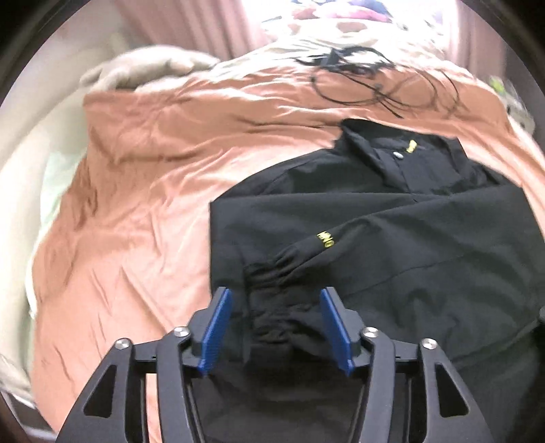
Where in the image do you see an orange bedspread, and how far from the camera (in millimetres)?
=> (143, 211), 340 mm
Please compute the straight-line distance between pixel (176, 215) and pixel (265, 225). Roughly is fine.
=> 164 mm.
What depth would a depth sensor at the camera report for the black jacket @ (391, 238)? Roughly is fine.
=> 197 mm.
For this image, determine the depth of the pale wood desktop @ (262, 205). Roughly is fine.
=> Not visible.
